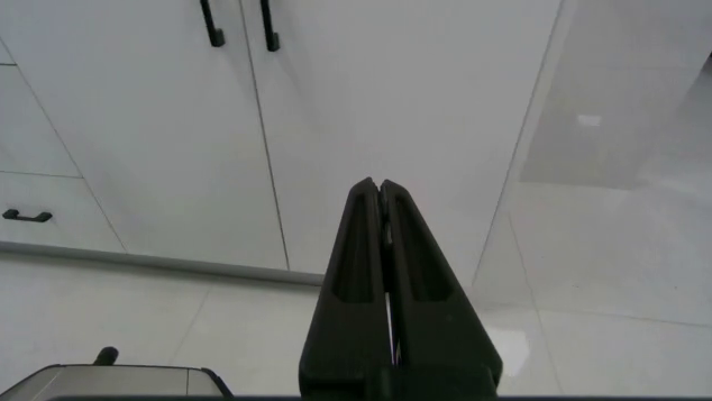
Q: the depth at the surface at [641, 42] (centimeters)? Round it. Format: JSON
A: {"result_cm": 105}
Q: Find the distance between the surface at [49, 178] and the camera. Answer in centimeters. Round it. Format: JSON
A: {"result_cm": 72}
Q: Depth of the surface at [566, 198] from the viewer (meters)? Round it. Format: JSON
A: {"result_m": 1.11}
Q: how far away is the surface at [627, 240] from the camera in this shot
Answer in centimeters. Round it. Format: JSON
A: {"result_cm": 99}
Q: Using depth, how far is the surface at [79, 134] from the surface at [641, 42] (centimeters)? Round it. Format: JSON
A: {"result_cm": 140}
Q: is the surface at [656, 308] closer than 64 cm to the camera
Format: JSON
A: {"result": false}
